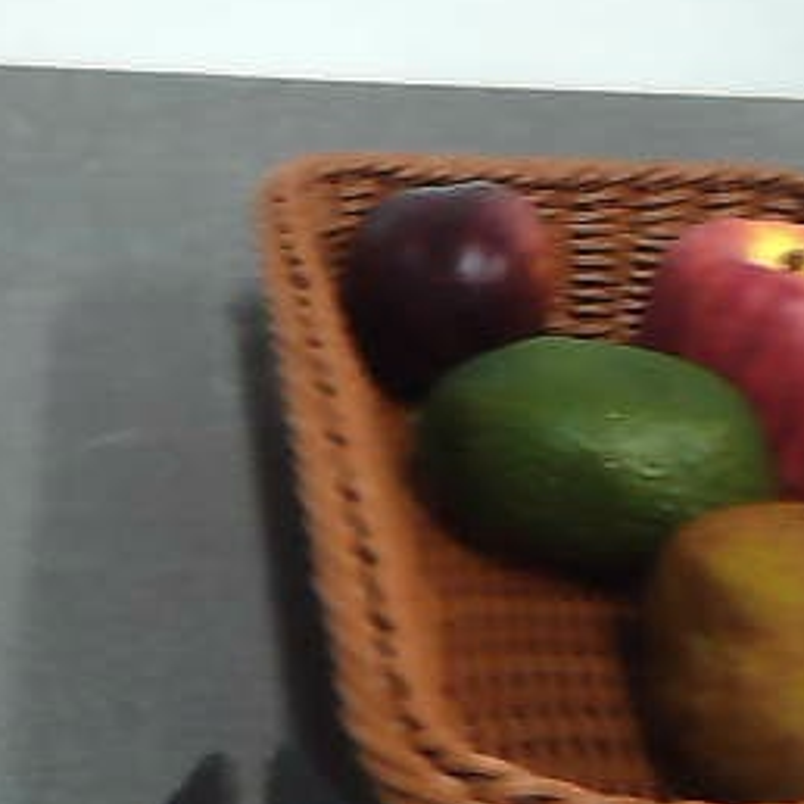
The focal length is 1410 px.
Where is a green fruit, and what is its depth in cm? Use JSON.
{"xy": [593, 444], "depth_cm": 32.5}
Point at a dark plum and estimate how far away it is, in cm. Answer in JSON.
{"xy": [447, 275], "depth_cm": 39.3}
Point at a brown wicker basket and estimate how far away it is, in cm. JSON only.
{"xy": [341, 515], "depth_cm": 27.7}
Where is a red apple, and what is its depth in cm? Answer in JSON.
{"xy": [796, 338], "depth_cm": 34.8}
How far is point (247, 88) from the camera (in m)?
0.71
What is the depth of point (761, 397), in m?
0.35
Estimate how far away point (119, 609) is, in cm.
34.6
